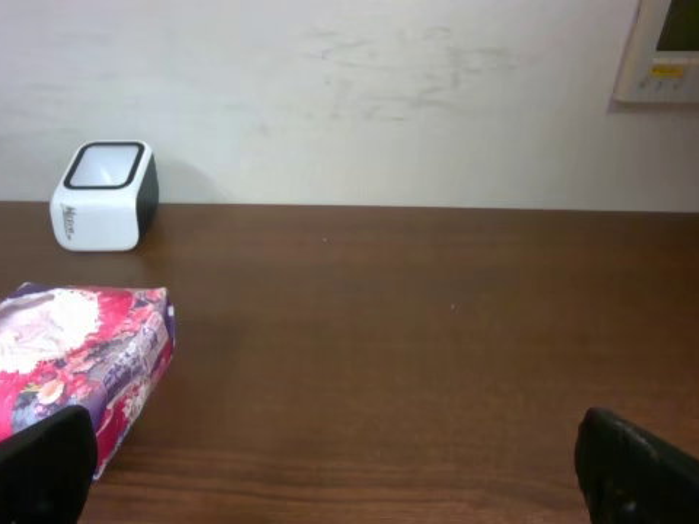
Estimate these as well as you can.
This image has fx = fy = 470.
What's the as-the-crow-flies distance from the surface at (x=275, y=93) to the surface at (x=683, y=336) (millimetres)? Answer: My estimate is 485 millimetres.
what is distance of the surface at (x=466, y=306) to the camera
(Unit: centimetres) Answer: It's about 43.9 centimetres away.
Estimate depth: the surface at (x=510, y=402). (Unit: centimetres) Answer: Close to 33.7 centimetres.
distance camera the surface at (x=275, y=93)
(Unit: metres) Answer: About 0.566 metres from the camera.
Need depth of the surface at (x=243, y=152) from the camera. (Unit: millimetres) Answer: Roughly 599 millimetres.
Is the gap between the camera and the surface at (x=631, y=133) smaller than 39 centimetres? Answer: Nope.
